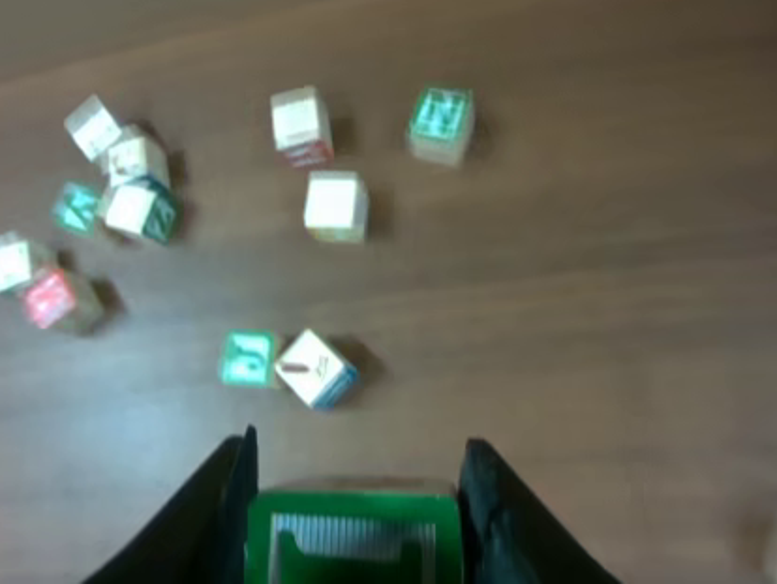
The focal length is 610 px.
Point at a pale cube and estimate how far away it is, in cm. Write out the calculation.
Position in the image: (336, 196)
Edges: (306, 206), (366, 206)
Span in the image = 366 − 306 = 60 px
Physical span ≈ 3.5 cm
Distance from the camera = focal length × physical span ÷ span in the image = 610 × 3.5 ÷ 60 = 35.6 cm
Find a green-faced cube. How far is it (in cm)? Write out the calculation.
Position in the image: (441, 122)
Edges: (434, 162), (449, 88)
Span in the image = √((449 − 434)² + (162 − 88)²) = 76 px
Physical span ≈ 4.5 cm
Distance from the camera = focal length × physical span ÷ span in the image = 610 × 4.5 ÷ 76 = 36.1 cm
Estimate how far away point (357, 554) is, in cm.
7.8
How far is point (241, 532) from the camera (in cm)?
8.4
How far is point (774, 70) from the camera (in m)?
0.348
